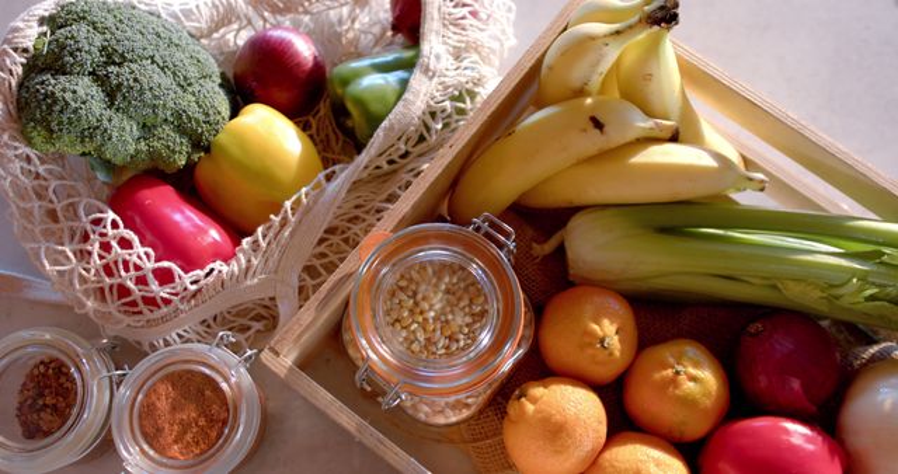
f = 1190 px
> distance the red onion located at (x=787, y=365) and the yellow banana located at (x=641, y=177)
150 mm
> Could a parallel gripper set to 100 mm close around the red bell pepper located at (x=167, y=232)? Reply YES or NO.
YES
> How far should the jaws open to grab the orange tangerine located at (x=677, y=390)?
66 mm
